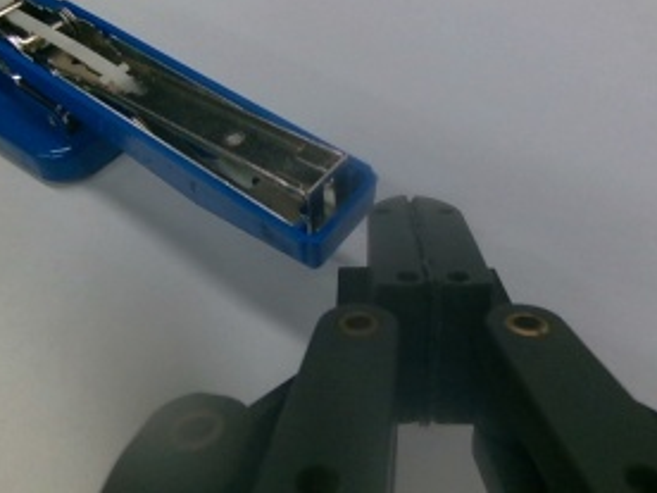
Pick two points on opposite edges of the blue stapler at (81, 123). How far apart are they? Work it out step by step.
Real size ≈ 4.7 cm
Endpoints: (50, 179), (131, 36)
Size in pixels = sqrt((131 - 50)^2 + (179 - 36)^2) = 164 px
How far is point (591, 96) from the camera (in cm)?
18.6
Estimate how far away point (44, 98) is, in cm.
14.5
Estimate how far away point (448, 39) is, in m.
0.202
